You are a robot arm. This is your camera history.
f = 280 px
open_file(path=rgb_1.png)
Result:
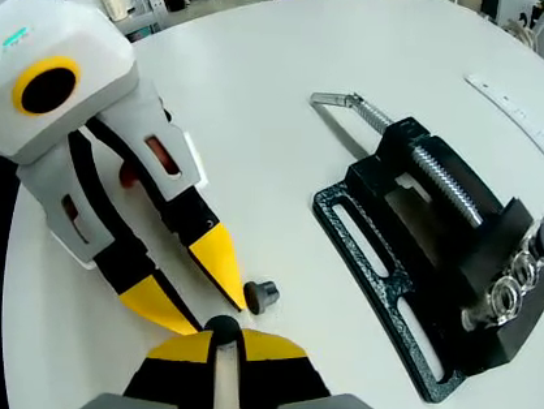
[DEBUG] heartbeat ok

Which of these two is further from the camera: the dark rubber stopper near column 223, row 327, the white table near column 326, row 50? Farther: the white table
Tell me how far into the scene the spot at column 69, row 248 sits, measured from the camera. 10.7cm, roughly.
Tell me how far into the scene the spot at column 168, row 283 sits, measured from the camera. Estimated at 13.0cm.
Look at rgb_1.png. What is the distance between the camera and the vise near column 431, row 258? 12.8cm or so.
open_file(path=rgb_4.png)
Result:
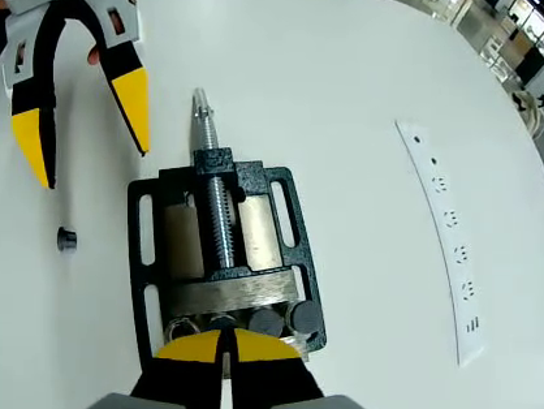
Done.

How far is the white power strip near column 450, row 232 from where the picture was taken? It's 26.7cm away.
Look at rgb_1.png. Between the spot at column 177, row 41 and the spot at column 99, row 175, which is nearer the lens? The spot at column 99, row 175.
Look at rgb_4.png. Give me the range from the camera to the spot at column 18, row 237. I'd say 16.2cm.
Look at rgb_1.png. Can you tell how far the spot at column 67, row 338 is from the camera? 13.0cm from the camera.
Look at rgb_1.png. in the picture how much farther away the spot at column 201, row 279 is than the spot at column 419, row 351 By about 3.8cm.
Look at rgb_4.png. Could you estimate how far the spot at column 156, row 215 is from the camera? 20.0cm.
